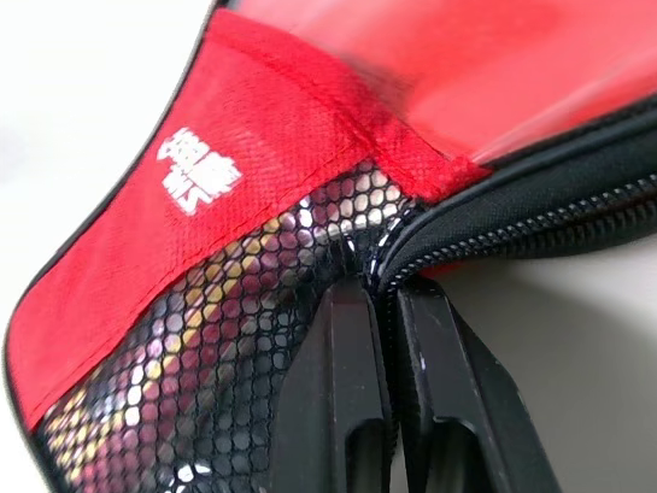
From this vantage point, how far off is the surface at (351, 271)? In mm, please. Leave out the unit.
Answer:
90
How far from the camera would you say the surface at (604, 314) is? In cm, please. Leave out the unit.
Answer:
8.9
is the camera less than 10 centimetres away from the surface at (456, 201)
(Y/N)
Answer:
Y.
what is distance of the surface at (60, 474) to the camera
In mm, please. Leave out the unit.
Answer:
103
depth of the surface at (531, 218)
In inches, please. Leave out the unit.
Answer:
2.9
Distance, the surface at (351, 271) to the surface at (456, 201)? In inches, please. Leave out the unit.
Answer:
0.9
